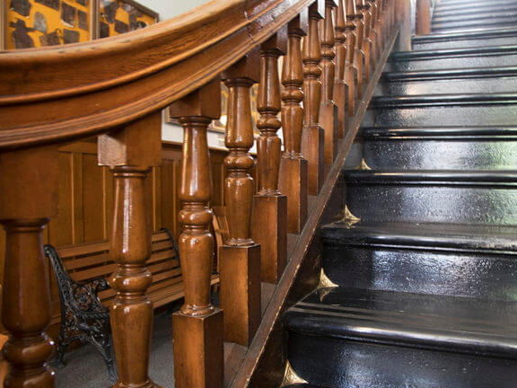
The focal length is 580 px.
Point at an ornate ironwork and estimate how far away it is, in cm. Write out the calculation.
Position in the image: (82, 314)
Endpoints: (48, 244), (112, 381)
Size in pixels = sqrt((112 - 48)**2 + (381 - 244)**2) = 151 px
Actual size ~ 77.4 cm
Depth = focal length * actual size / size in pixels = 580 * 77.4 / 151 = 297.3 cm
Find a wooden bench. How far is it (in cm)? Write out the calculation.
Position in the image: (93, 283)
Endpoints: (54, 317), (217, 274)
Size in pixels = sqrt((217 - 54)**2 + (317 - 274)**2) = 169 px
Actual size ~ 98.1 cm
Depth = focal length * actual size / size in pixels = 580 * 98.1 / 169 = 336.7 cm
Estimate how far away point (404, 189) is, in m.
1.89
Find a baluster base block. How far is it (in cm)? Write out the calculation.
Position in the image: (240, 292)
Endpoints: (240, 246), (241, 345)
Size in pixels = sqrt((241 - 240)**2 + (345 - 246)**2) = 99 px
Actual size ~ 24.6 cm
Depth = focal length * actual size / size in pixels = 580 * 24.6 / 99 = 144.1 cm
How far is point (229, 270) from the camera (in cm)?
143.8
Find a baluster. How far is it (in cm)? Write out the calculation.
Position in the image: (240, 209)
Endpoints: (240, 344), (246, 56)
Size in pixels = sqrt((246 - 240)**2 + (344 - 56)**2) = 288 px
Actual size ~ 71.7 cm
Depth = focal length * actual size / size in pixels = 580 * 71.7 / 288 = 144.4 cm
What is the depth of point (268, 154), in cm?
153.7
